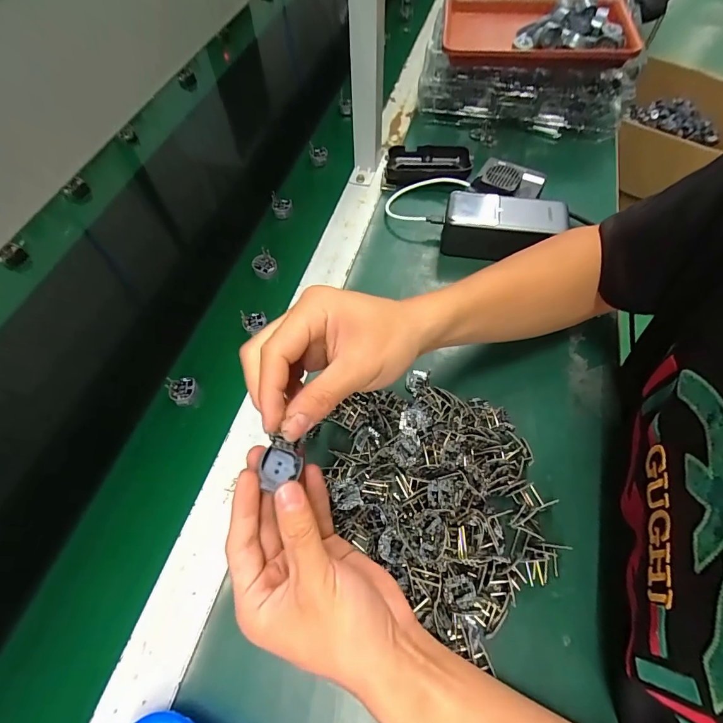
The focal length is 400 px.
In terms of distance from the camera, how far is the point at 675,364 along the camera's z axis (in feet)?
0.873

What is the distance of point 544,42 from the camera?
478 millimetres

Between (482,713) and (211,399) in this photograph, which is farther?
(211,399)

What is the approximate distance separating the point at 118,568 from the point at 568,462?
0.419 metres

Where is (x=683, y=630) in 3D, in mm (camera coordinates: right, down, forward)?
(165, 138, 204)

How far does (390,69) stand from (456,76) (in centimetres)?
36.4

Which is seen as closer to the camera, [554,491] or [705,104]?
[554,491]

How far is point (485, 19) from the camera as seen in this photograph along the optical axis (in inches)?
22.67

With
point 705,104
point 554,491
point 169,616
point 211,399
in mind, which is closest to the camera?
point 169,616

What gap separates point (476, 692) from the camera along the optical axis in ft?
0.753

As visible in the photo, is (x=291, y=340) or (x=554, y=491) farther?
(x=554, y=491)

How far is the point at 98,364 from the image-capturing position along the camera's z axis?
2.692 feet

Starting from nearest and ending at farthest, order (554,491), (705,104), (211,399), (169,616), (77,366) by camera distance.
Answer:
1. (169,616)
2. (554,491)
3. (211,399)
4. (77,366)
5. (705,104)

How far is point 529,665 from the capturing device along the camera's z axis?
0.926 feet

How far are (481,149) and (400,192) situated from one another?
0.154m

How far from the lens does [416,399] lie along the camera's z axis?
36.1 centimetres

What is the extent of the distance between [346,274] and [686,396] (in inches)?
13.11

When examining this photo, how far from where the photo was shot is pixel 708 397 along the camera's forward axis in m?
0.224

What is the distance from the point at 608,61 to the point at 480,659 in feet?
2.130

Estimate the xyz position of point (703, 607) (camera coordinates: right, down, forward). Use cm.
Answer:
(16.8, 12.1, 19.6)

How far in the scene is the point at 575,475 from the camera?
350 millimetres

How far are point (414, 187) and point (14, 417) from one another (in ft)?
2.791

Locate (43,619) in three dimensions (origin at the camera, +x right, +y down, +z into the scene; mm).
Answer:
(-261, 212, 327)
